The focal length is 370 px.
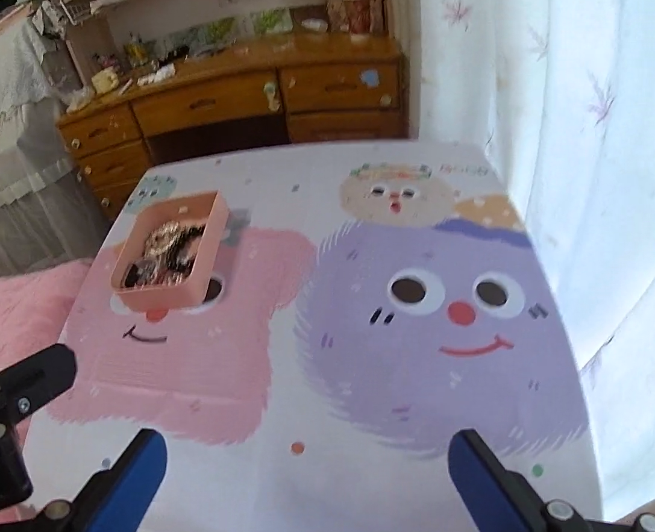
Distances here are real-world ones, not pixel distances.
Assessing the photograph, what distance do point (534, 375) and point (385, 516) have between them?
0.209 metres

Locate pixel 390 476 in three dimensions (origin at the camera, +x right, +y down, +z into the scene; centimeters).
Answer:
(5.8, 18.2, 28.1)

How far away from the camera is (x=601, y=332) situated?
0.291 metres

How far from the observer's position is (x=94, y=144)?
1097 mm

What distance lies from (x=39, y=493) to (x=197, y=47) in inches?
63.44

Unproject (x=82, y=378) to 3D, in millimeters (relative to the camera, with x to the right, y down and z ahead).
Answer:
(-310, 130, 375)

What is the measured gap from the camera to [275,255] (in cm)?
47.7

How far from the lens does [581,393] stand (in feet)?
1.013

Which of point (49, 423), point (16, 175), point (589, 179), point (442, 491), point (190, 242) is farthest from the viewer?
point (16, 175)

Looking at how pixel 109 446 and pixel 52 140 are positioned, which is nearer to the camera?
pixel 109 446

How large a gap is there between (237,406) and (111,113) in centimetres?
114.6

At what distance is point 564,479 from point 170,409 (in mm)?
409

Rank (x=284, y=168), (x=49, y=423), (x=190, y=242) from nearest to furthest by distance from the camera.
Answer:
1. (x=49, y=423)
2. (x=190, y=242)
3. (x=284, y=168)

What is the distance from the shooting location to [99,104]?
3.296 feet

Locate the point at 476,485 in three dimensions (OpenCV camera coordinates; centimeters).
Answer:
(4.4, 6.0, 8.5)

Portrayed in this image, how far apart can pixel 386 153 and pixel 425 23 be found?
0.285 metres

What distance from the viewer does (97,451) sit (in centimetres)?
30.9

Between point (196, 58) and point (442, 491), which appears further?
point (196, 58)

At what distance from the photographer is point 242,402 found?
343 mm

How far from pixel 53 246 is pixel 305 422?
5.208 feet

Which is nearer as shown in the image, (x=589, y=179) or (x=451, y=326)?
(x=589, y=179)

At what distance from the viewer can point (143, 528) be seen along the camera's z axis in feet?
0.832

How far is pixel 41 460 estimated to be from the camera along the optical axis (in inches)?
11.77
